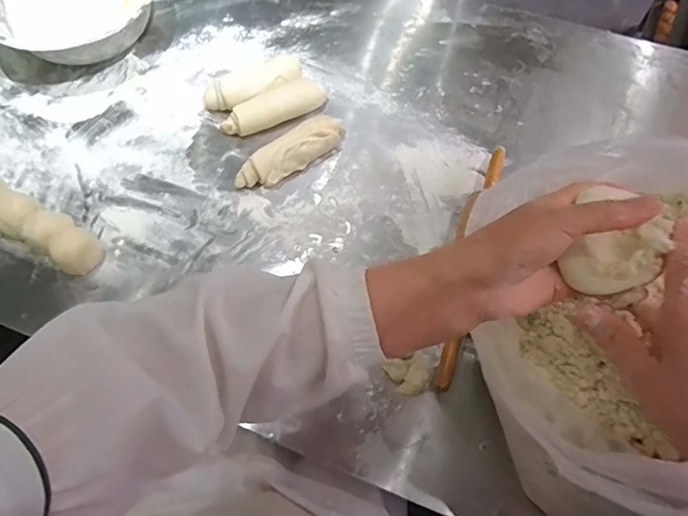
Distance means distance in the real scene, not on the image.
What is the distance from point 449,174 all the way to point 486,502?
414mm

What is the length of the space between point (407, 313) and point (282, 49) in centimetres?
61.5

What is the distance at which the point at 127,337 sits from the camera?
0.27 m

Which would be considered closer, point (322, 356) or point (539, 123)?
point (322, 356)

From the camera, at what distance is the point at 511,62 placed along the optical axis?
0.73 m

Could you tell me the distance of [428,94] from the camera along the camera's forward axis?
2.300ft

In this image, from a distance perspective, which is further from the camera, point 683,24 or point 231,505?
point 683,24

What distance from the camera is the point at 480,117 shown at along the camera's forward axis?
2.249ft

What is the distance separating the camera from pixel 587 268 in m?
0.32

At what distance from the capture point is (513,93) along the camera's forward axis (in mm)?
705

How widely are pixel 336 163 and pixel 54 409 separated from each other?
1.601ft

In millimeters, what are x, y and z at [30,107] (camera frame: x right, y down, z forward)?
(-495, -237, 708)

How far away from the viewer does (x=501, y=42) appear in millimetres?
746

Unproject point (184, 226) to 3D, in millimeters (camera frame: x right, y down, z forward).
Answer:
(-217, -43, 612)

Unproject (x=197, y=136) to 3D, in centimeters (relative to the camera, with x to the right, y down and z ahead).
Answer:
(-22.2, -18.4, 68.1)

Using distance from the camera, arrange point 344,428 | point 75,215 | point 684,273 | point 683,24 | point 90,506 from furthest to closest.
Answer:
point 683,24 > point 75,215 > point 344,428 > point 684,273 > point 90,506

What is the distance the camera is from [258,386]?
0.28 meters

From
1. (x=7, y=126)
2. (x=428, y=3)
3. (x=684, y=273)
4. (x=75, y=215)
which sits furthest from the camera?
(x=428, y=3)

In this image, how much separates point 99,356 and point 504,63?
71.9cm

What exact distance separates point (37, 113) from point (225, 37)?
322mm

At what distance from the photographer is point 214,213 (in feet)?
2.03

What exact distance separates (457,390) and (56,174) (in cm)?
62.4

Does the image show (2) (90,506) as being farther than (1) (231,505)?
No
